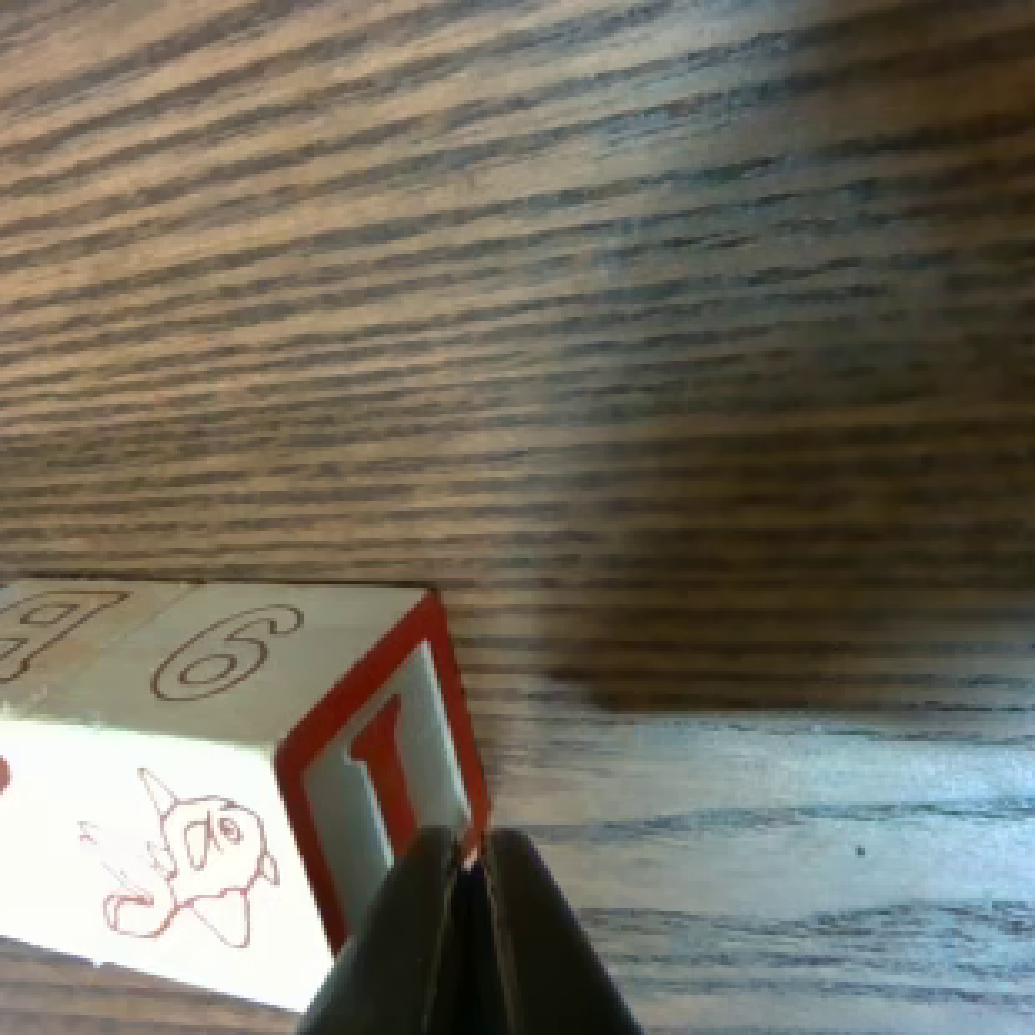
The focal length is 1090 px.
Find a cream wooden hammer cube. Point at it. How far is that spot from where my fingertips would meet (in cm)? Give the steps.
Where the fingertips would meet: pixel (462, 887), depth ≈ 9.5 cm
Cream wooden hammer cube: pixel (121, 772), depth ≈ 9.8 cm
Forward = object depth - fingertip depth = 9.8 - 9.5 = 0.3 cm
Right of the fingertips ≈ -3.1 cm
Down from the fingertips ≈ -0.9 cm
Straight-line distance = √(forward² + right² + down²) = √(0.3² + (-3.1)² + (-0.9)²) = 3.2 cm
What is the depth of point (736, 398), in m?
0.090
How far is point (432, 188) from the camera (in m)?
0.094
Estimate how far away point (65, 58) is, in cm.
10.6
